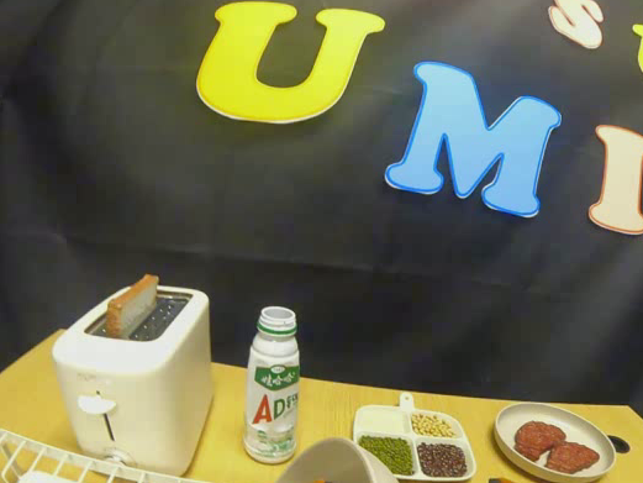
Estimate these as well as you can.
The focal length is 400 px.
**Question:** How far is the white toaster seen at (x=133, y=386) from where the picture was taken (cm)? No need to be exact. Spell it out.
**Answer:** twenty-nine centimetres

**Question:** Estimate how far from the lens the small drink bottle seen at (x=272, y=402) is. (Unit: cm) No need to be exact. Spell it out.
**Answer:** thirty-five centimetres

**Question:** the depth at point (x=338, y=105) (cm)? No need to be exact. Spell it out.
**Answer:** sixty-seven centimetres

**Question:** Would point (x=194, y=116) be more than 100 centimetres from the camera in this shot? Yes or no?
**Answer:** no

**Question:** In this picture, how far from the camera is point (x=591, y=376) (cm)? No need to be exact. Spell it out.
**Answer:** seventy-three centimetres

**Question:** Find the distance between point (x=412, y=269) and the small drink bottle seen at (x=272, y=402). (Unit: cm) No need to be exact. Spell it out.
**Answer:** forty-three centimetres

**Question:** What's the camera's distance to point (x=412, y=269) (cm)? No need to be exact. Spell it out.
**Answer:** seventy centimetres

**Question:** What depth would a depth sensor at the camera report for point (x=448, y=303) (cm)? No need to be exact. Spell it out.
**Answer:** seventy-one centimetres

